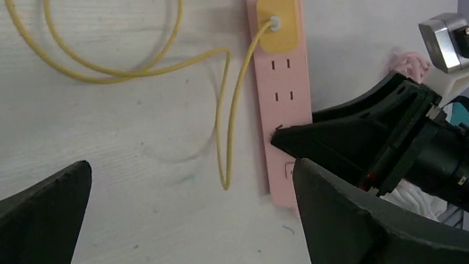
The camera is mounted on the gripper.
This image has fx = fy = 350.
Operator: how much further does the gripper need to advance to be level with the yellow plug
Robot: 5.7 in
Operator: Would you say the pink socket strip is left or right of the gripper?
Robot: Right
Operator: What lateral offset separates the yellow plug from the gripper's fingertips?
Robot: Right by 2.2 in
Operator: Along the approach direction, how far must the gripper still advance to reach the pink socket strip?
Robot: 5.3 in
